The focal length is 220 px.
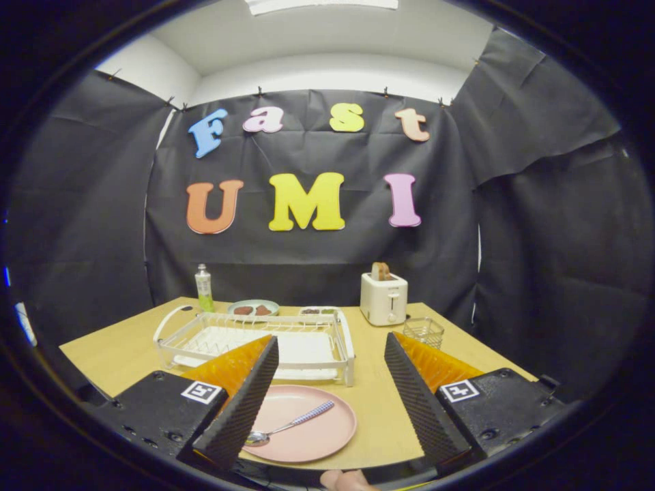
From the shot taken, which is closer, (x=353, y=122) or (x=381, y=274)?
(x=381, y=274)

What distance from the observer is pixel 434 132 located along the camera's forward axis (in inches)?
39.70

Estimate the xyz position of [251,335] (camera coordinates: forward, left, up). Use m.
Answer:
(0.534, 0.212, -0.284)

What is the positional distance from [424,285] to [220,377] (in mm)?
1071

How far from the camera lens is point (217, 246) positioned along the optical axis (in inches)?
37.40

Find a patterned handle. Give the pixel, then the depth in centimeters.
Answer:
(316,413), 23.4 centimeters

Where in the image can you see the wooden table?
(123, 351)

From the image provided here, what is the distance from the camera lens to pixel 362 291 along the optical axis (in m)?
0.80

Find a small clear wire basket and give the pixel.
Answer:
[424,331]

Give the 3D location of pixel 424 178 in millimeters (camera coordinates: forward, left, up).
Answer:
(990, -489, 395)

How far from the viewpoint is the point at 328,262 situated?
0.97 meters

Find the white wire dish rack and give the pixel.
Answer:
(255, 332)

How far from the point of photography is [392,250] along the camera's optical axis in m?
0.99

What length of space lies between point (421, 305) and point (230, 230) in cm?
94.7

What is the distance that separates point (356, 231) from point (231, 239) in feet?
1.90

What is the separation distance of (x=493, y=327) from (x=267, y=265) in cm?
115.0

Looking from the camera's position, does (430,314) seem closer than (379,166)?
Yes

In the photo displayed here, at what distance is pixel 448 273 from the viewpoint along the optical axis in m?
0.98

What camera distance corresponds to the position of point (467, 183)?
978mm

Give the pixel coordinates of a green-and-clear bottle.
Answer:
(204,289)

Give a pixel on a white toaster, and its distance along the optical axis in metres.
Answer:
(384, 298), 0.640 metres

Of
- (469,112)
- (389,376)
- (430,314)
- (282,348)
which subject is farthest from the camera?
(469,112)

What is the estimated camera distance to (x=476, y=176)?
91.9cm
